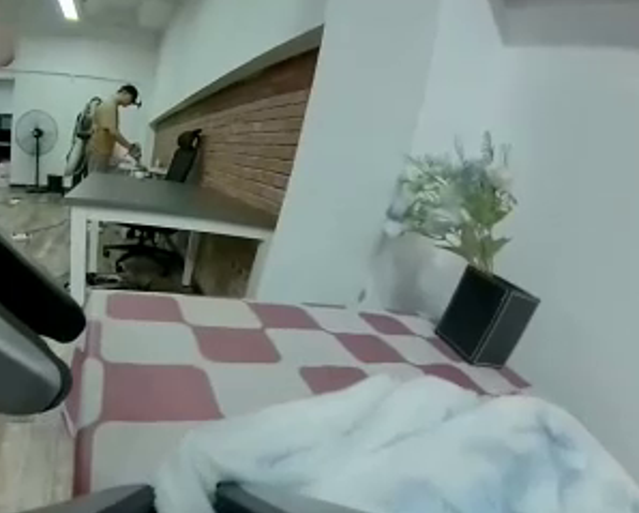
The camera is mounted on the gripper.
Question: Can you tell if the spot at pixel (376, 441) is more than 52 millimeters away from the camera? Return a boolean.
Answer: true

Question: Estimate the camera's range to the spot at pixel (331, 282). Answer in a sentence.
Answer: I'd estimate 730 millimeters.

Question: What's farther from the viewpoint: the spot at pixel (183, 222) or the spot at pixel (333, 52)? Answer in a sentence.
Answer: The spot at pixel (183, 222) is the farther one.

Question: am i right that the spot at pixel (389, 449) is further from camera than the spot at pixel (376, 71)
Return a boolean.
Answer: false

